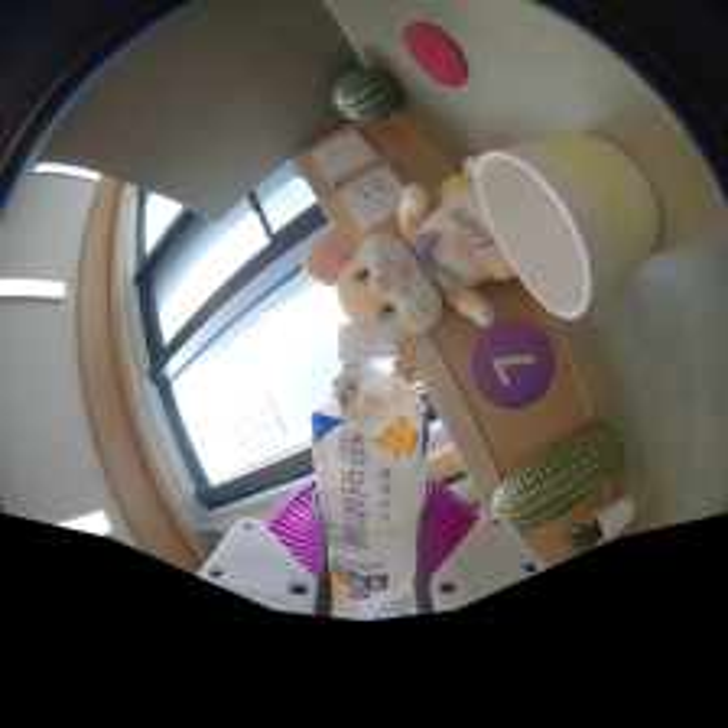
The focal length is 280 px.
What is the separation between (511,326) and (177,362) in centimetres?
156.5

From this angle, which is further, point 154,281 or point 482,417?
point 154,281

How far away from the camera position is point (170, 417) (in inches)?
53.85

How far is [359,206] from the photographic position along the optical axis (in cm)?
37.2

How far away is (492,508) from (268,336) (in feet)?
3.763

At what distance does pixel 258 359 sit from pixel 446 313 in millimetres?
1071

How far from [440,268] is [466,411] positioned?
0.184 metres

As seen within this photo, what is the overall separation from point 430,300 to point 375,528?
0.753ft

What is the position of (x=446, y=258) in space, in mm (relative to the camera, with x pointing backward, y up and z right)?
(-263, 105, 82)

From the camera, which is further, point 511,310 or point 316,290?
point 316,290

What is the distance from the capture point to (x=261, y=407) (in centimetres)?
123.2

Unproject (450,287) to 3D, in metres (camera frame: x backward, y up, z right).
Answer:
(-0.279, 0.078, 0.088)

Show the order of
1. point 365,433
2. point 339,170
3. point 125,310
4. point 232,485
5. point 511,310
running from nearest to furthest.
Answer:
1. point 365,433
2. point 511,310
3. point 339,170
4. point 232,485
5. point 125,310

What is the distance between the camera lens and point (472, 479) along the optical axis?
0.346 m

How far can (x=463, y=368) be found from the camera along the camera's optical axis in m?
0.348

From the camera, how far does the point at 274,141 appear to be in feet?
1.148

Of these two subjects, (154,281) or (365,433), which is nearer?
(365,433)

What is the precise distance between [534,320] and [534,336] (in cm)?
2.1

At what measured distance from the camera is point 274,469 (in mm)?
1056

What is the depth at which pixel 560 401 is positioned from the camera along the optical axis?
0.309 meters

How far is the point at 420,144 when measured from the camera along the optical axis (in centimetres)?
34.3

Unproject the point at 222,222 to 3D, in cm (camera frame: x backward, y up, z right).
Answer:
(-122.8, 74.0, -75.0)

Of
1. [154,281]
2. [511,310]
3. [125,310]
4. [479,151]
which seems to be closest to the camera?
[479,151]
